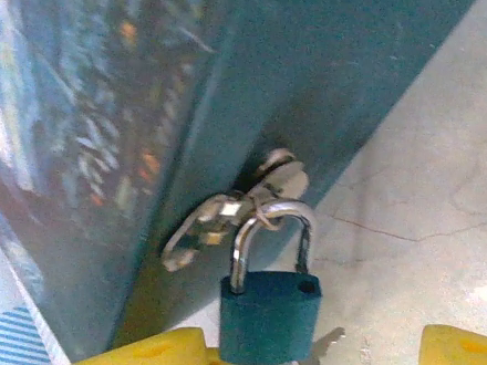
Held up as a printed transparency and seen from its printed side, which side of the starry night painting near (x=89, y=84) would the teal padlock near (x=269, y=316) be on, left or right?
Right.
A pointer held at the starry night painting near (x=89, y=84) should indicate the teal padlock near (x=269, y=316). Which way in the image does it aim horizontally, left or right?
Right.
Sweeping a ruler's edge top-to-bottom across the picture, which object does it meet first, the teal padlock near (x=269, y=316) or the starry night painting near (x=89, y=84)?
The starry night painting.
